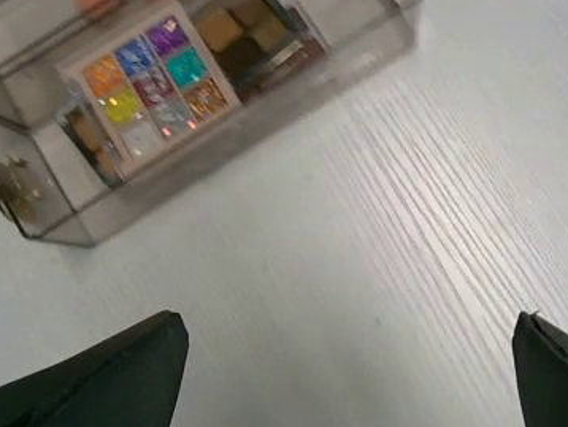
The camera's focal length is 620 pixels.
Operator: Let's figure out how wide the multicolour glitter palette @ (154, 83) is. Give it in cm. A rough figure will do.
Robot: approximately 7 cm
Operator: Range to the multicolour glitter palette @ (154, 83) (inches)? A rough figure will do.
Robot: approximately 12 in
